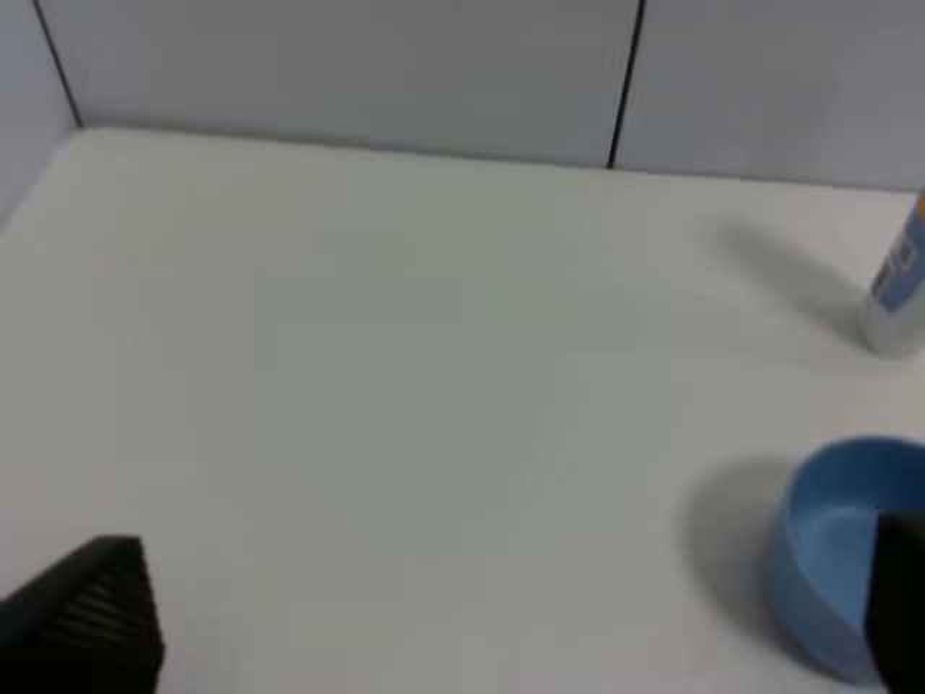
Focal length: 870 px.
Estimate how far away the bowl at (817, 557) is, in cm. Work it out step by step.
True size ≈ 10.9 cm
Edge pixels: (811, 656), (868, 438)
Size in the image = √((868 − 811)² + (656 − 438)²) = 225 px
Distance = focal length × true size ÷ size in the image = 870 × 10.9 ÷ 225 = 42.1 cm
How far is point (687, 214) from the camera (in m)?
0.61
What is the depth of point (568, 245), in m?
0.58
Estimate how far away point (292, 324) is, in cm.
50.9
